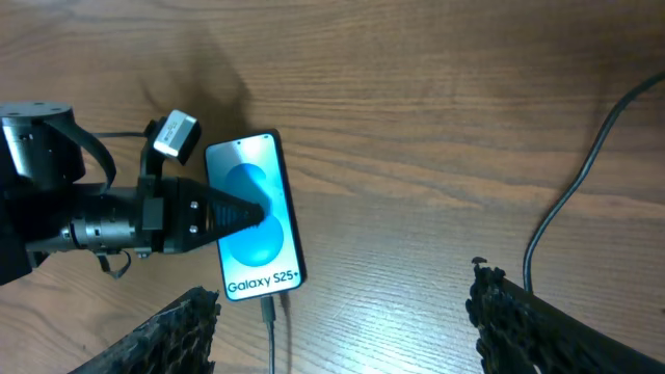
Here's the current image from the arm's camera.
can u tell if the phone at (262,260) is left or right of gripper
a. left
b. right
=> a
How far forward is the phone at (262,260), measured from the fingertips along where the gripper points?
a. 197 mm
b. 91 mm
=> a
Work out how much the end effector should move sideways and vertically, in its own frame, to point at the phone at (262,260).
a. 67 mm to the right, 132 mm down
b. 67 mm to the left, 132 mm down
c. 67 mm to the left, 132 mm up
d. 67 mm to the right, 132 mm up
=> b
